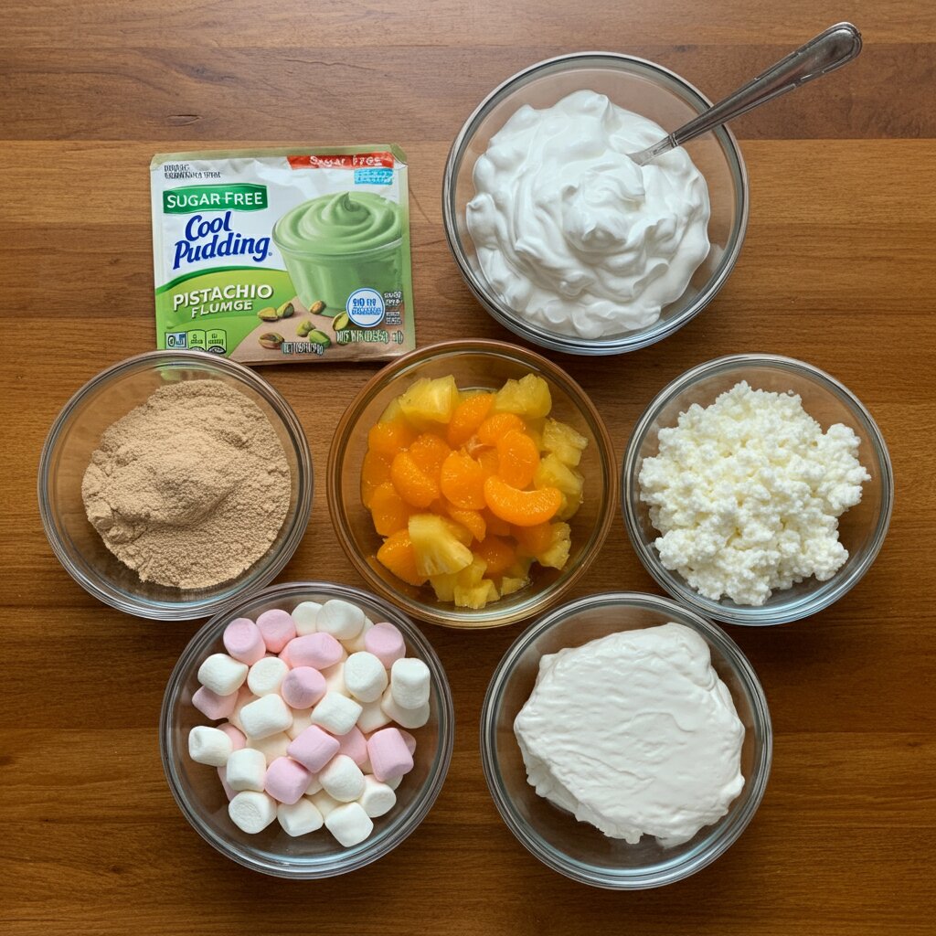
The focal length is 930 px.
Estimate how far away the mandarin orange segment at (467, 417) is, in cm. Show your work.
Endpoints: (491, 393), (451, 446)
True span ≈ 2.9 cm
Apparent span = √((491 − 451)² + (446 − 393)²) = 66 px
Distance = focal length × true span / apparent span = 930 × 2.9 / 66 = 40.9 cm
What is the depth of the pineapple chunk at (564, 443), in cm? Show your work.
Endpoints: (542, 431), (582, 454)
True span ≈ 2.1 cm
Apparent span = √((582 − 542)² + (454 − 431)²) = 46 px
Distance = focal length × true span / apparent span = 930 × 2.1 / 46 = 42.5 cm
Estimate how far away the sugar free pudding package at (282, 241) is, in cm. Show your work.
Endpoints: (152, 253), (410, 253)
True span ≈ 12.2 cm
Apparent span = 410 − 152 = 258 px
Distance = focal length × true span / apparent span = 930 × 12.2 / 258 = 44.0 cm
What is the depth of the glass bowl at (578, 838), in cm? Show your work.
Endpoints: (625, 592), (627, 891)
True span ≈ 13.5 cm
Apparent span = √((627 − 625)² + (891 − 592)²) = 299 px
Distance = focal length × true span / apparent span = 930 × 13.5 / 299 = 42.0 cm
